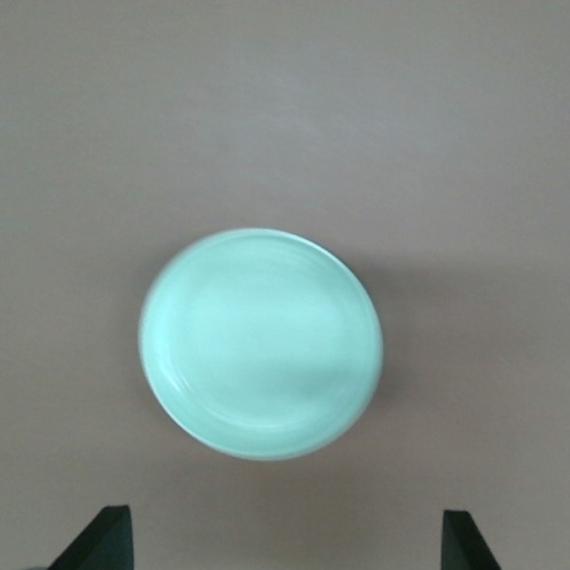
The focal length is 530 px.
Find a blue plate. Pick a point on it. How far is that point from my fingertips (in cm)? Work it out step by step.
Where the fingertips would meet: at (291, 521), depth ≈ 16.4 cm
Blue plate: at (261, 347), depth ≈ 46.1 cm
Ahead = object depth - fingertip depth = 46.1 - 16.4 = 29.7 cm
Right of the fingertips ≈ -4.6 cm
Down from the fingertips ≈ -4.4 cm
Total distance = sqrt(ahead^2 + right^2 + down^2) = sqrt(29.7^2 + (-4.6)^2 + (-4.4)^2) = 30.4 cm
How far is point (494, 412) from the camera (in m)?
0.481
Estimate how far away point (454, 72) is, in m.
0.413
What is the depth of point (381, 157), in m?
0.429
